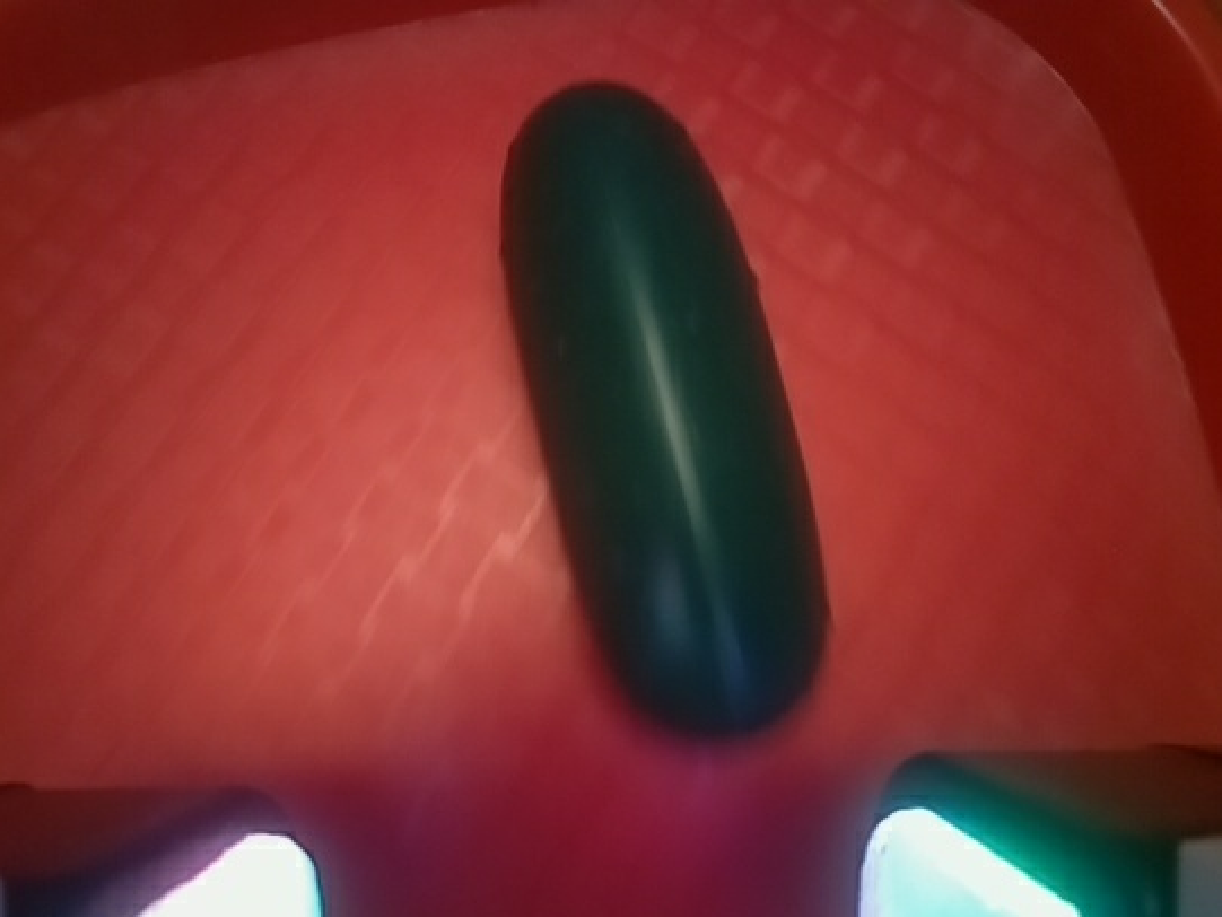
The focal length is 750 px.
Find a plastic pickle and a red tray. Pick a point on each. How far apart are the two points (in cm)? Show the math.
Plastic pickle: pixel (662, 405), depth ≈ 8.0 cm
Red tray: pixel (154, 450), depth ≈ 9.6 cm
Gap in the image plane ≈ 6.5 cm
Depth gap = 9.6 − 8.0 = 1.6 cm
Distance = √(gap in the image plane² + depth gap²) = √(6.5² + 1.6²) = 6.7 cm
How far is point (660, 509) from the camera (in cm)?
8.0
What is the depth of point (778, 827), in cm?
9.4
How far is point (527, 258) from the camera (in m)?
0.088
